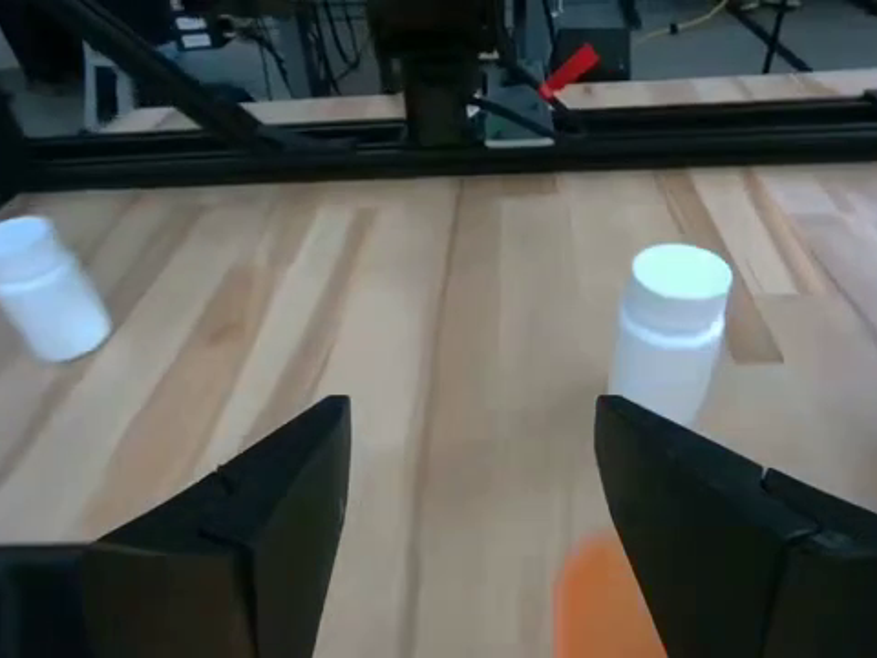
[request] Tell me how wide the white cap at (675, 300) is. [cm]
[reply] roughly 3 cm
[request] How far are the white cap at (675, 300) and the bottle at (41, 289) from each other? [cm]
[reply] Somewhere around 30 cm.
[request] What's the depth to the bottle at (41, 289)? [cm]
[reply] 30 cm.
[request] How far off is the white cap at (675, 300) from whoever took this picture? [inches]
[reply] Depth: 8 in.
